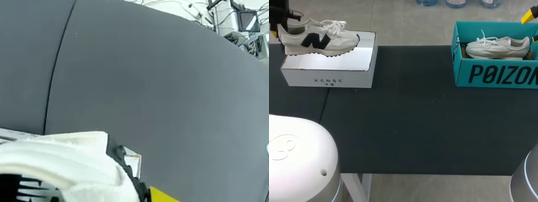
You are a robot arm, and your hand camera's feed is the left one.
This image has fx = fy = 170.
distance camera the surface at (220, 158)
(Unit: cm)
around 43.6 cm
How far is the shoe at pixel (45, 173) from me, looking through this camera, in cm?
around 6.2 cm
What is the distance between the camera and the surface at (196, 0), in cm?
around 152.3 cm
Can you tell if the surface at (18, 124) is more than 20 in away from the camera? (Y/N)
N
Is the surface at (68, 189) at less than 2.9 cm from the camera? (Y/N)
N
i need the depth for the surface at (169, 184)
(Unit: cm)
around 38.1 cm
